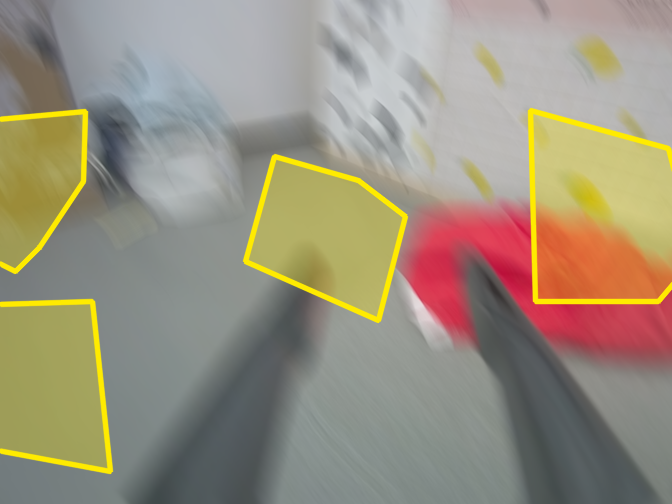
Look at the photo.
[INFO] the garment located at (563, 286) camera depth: 29 centimetres
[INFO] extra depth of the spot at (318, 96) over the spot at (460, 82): 90 centimetres
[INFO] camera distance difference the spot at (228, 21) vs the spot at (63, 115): 36 centimetres
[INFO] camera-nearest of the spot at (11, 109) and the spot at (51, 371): the spot at (51, 371)
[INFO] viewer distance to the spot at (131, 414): 64 centimetres
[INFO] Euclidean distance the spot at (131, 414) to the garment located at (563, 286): 71 centimetres
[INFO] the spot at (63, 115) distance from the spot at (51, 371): 82 centimetres
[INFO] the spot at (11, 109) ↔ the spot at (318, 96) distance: 129 centimetres
